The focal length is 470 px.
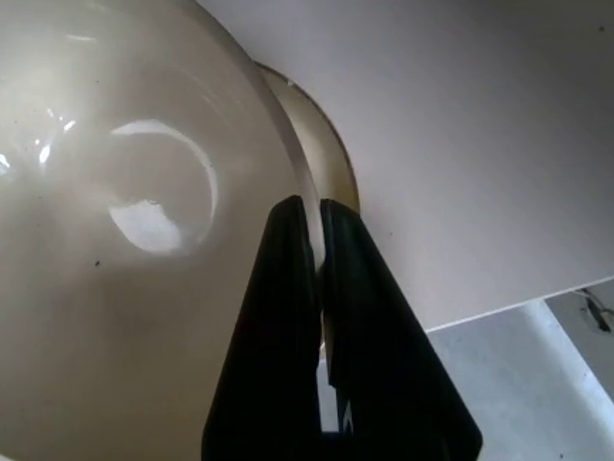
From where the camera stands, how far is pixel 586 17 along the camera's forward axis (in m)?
0.17

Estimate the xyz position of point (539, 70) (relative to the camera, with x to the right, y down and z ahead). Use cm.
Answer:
(8.3, -5.7, 16.8)

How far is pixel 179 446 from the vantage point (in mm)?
141

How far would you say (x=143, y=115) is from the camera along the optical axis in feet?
0.55

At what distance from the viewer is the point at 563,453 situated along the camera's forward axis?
50.5 cm

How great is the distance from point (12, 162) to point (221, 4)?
11.5cm

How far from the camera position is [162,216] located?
0.18 meters

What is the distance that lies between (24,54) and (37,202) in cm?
5.6

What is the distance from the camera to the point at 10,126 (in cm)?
16.2

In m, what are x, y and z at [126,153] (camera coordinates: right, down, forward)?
(-0.070, -0.030, 0.175)

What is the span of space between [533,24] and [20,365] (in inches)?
8.73

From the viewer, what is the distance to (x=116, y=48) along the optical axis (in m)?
0.15

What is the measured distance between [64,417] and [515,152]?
7.20 inches

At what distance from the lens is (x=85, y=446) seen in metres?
0.15

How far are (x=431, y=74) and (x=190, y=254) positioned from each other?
11.5cm

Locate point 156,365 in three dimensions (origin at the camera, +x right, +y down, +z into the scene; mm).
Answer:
(-55, 49, 165)

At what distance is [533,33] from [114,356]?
0.19m

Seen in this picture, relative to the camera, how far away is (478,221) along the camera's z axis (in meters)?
0.17
